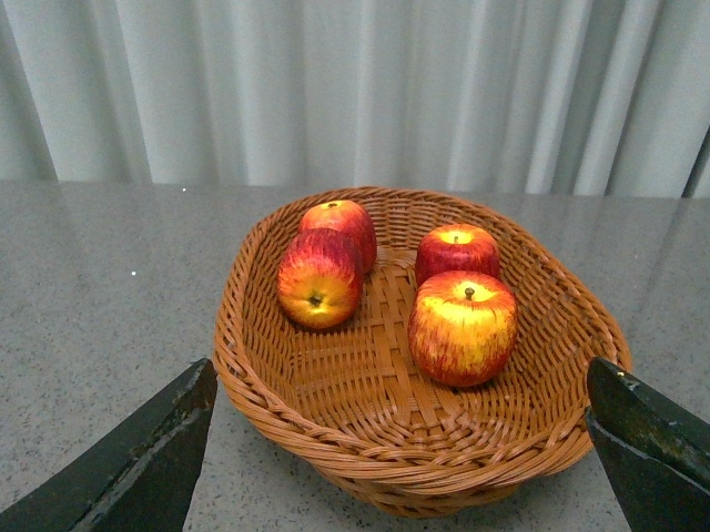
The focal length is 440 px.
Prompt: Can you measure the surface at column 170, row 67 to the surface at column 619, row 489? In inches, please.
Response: 26.8 inches

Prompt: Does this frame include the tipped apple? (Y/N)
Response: Y.

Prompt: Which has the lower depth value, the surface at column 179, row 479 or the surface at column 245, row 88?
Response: the surface at column 179, row 479

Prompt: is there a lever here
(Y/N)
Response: N.

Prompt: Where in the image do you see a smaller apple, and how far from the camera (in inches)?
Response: column 456, row 251, 13.0 inches

